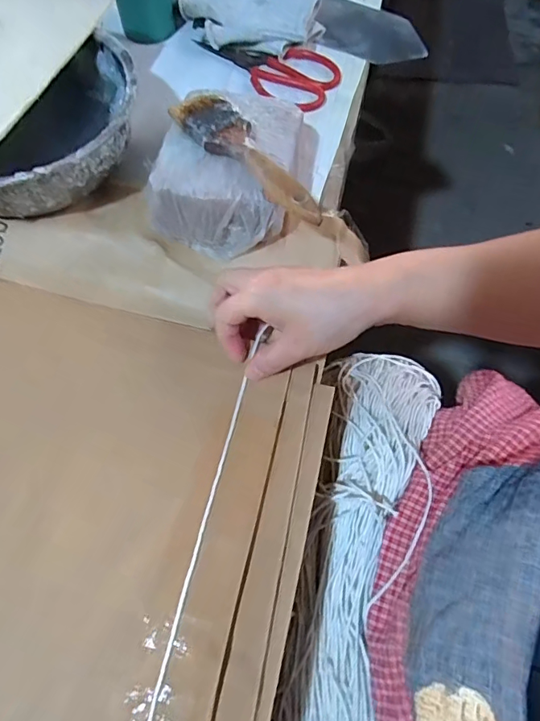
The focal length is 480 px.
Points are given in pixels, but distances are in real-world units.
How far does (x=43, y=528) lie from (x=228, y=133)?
324 mm

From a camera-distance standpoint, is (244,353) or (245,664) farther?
(244,353)

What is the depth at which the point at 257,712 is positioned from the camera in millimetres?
289

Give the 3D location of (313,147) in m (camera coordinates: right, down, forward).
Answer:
(0.045, -0.221, 0.478)

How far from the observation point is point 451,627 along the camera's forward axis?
28.4 centimetres

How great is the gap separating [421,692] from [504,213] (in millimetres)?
1361

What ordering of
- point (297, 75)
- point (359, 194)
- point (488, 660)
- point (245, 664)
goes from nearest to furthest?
point (488, 660), point (245, 664), point (297, 75), point (359, 194)

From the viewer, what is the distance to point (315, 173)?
18.21 inches

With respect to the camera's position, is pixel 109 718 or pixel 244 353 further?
pixel 244 353

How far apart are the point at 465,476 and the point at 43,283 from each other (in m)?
0.377

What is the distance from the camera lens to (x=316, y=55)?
0.534 m

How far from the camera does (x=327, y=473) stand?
16.29 inches

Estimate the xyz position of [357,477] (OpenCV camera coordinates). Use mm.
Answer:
(73, 95, 397)

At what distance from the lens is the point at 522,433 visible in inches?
14.98

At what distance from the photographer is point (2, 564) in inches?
12.52

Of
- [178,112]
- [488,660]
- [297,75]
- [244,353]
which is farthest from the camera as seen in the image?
[297,75]

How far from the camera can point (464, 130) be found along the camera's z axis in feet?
4.813

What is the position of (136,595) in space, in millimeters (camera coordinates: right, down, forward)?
(-82, 143, 305)

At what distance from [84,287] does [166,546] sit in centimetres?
22.5

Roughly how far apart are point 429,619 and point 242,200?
1.053ft

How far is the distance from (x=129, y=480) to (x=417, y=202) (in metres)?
1.270

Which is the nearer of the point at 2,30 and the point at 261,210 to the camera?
the point at 261,210

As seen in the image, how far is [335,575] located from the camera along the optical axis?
402 mm
